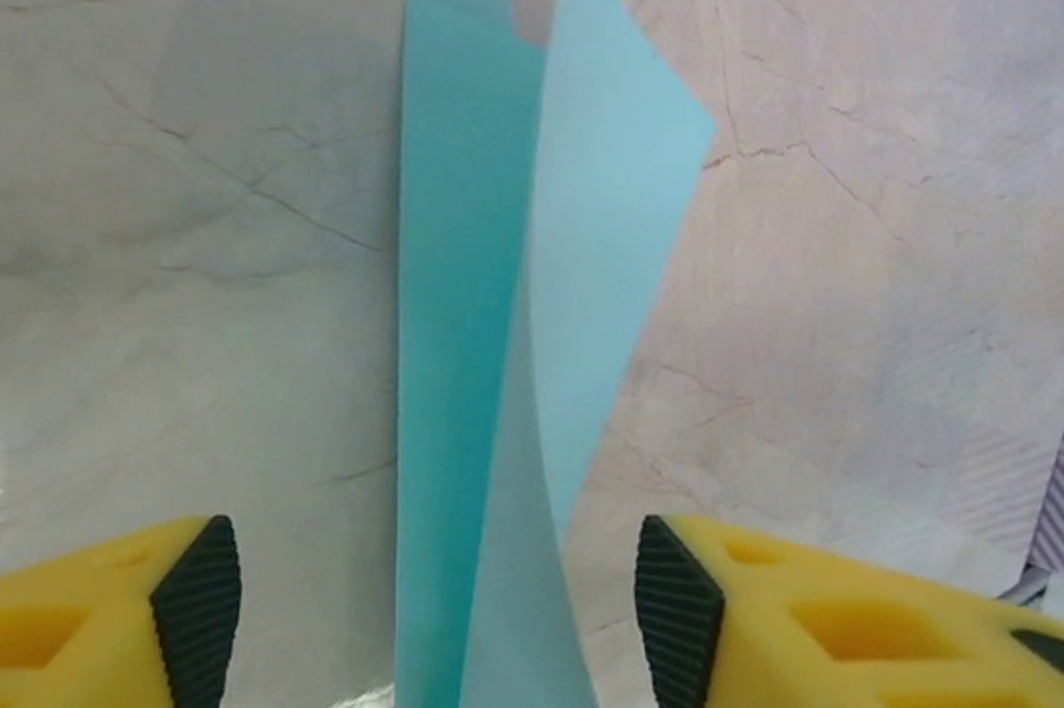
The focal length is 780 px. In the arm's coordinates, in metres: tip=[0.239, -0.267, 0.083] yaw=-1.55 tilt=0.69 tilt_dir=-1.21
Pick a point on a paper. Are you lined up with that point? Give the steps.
Paper: pixel (548, 165)
Where the gripper would land if it went straight down: (215, 389)
Error right in the picture ≈ 0.079 m
Error up in the picture ≈ 0.036 m
Picture right, in the arm's axes = (cos(yaw), sin(yaw)) = (cos(-1.55), sin(-1.55)) = (0.021, -1.000)
Picture up, in the arm's axes = (-sin(yaw), cos(yaw)) = (1.000, 0.021)
Move = error right * picture right + error up * picture up = 0.079 * (0.021, -1.000) + 0.036 * (1.000, 0.021) = (0.038, -0.078) m
New position = tip + move = (0.239, -0.267) + (0.038, -0.078) = (0.277, -0.345) m
Length of the move = sqrt(0.038^2 + (-0.078)^2) = 0.087 m
Lined up (within 0.02 m)? 0.087 >= 0.02, so no
